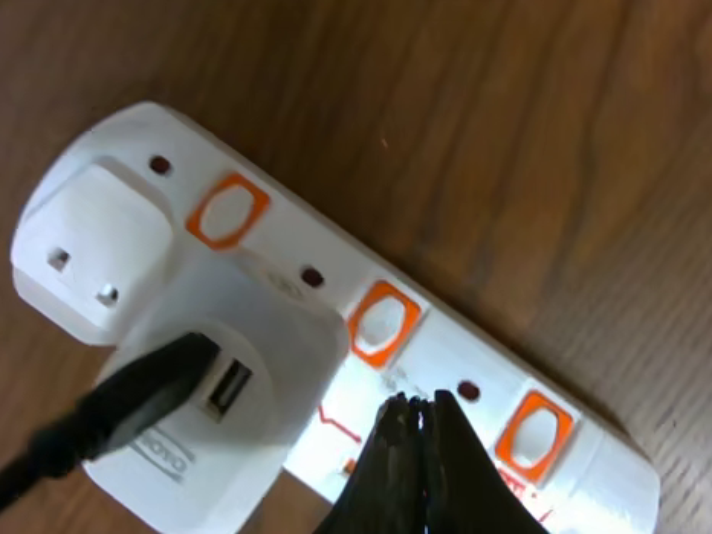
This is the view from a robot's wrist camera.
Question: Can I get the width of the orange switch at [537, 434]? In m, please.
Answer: 0.016

